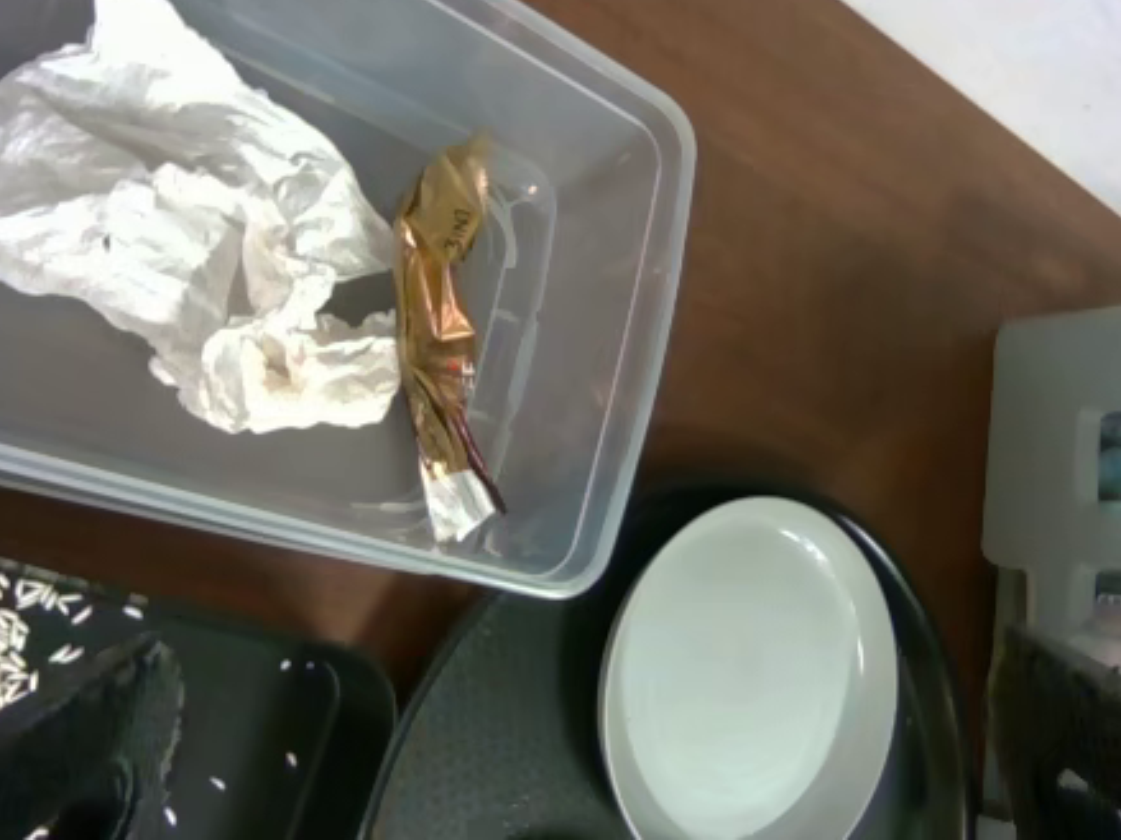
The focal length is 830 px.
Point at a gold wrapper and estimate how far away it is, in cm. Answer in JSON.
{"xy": [443, 328], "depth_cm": 32.7}
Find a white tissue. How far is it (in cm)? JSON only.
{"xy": [157, 213], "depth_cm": 26.5}
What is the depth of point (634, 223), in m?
0.317
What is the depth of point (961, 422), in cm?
54.6
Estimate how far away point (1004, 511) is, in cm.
53.2
